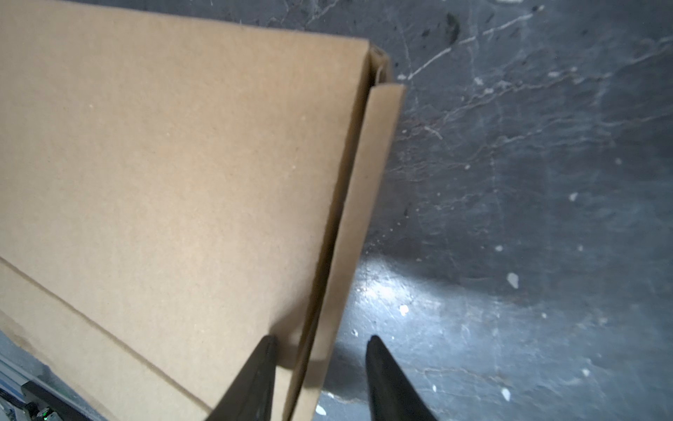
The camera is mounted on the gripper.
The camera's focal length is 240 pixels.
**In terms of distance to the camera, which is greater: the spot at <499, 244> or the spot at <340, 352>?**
the spot at <340, 352>

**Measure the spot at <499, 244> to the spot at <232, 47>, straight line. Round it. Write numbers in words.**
thirteen centimetres

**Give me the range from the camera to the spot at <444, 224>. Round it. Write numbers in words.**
eleven centimetres

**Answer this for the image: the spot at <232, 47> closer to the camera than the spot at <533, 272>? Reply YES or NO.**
YES

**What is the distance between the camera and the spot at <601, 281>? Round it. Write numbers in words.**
nine centimetres

